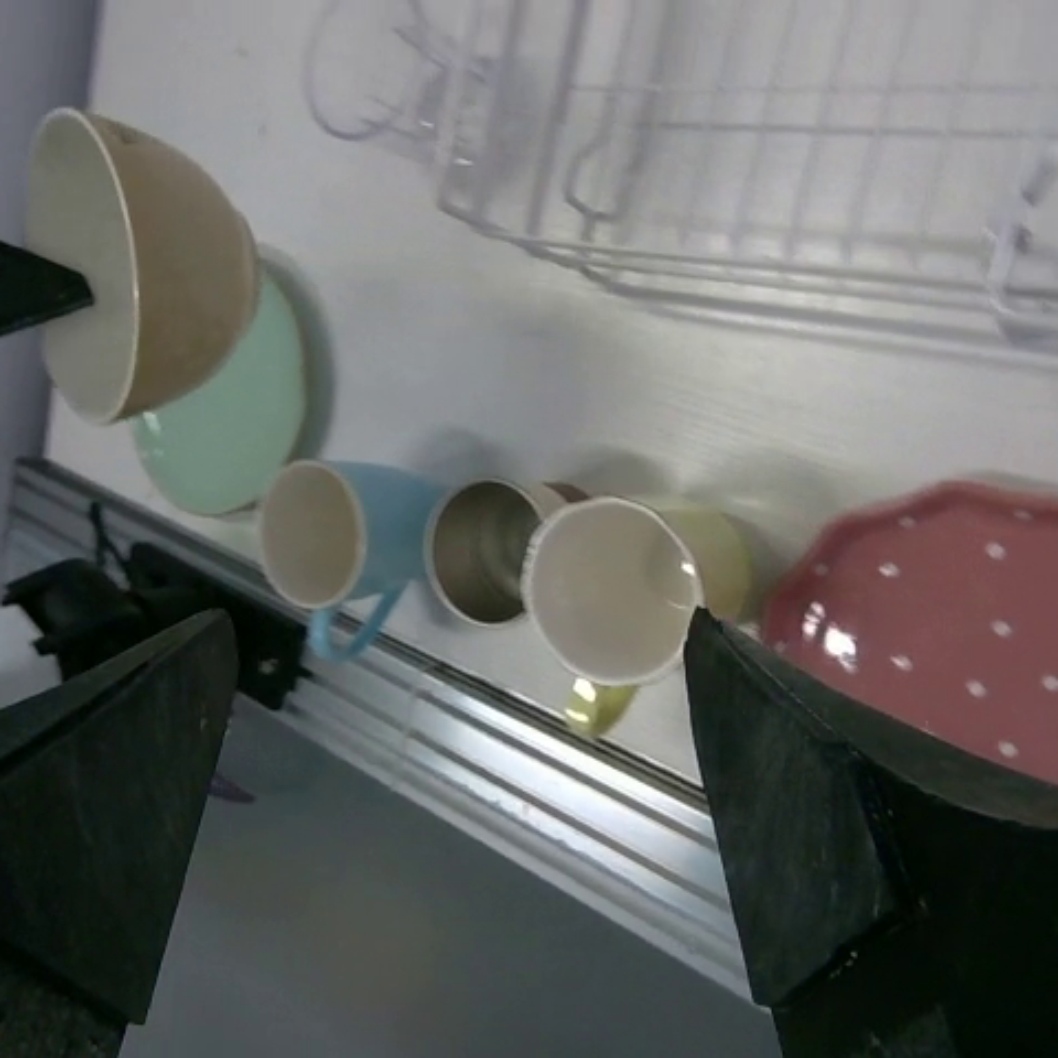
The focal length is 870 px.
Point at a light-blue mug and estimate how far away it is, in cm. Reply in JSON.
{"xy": [340, 523], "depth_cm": 51.1}
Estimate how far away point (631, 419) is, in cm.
48.5
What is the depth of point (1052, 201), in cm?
37.1
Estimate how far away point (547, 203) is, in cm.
50.4
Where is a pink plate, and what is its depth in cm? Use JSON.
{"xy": [1001, 618], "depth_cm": 38.4}
